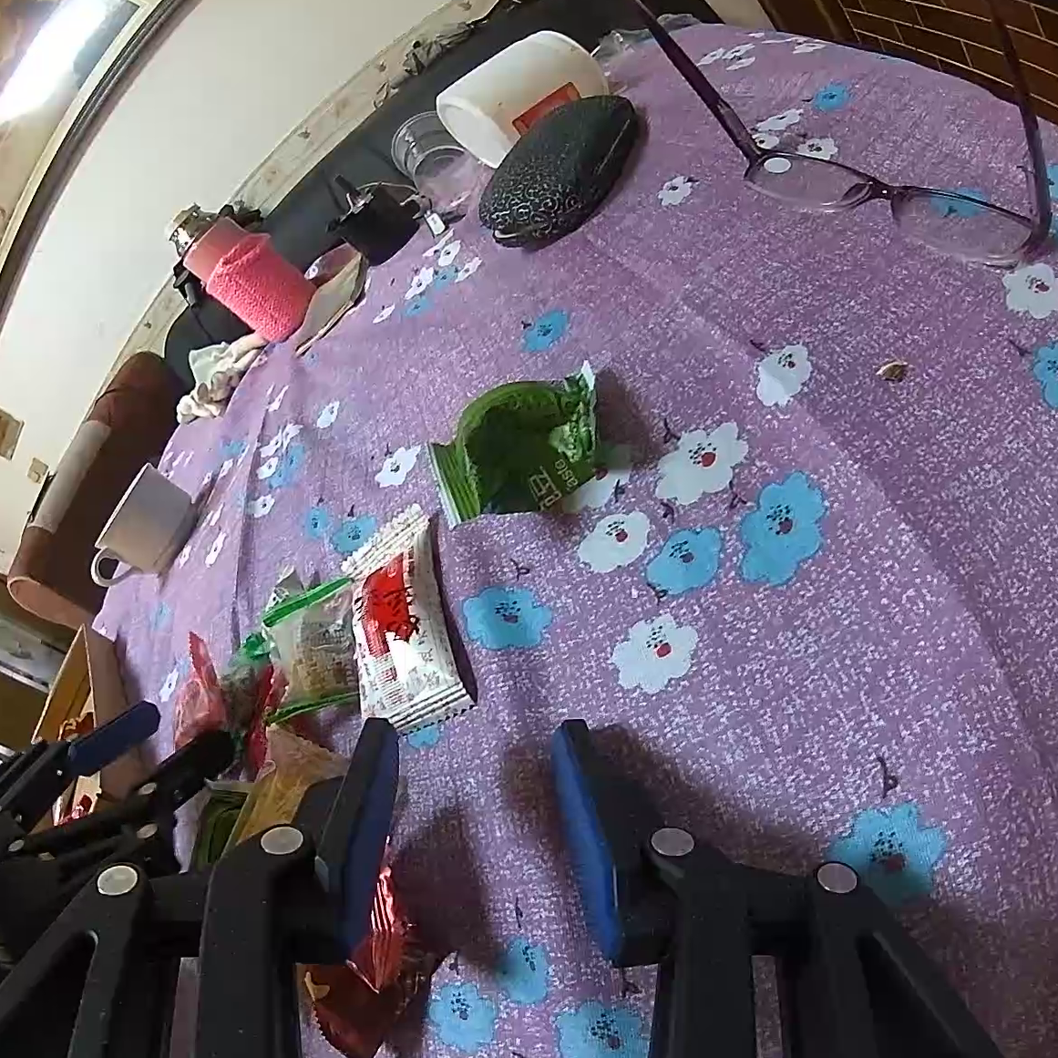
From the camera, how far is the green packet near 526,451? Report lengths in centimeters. That's 15.6 centimeters.
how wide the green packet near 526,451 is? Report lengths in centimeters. roughly 4.8 centimeters
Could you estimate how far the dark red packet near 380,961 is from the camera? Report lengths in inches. 4.4 inches, roughly.
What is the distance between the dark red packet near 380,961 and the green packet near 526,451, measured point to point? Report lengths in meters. About 0.141 meters apart.
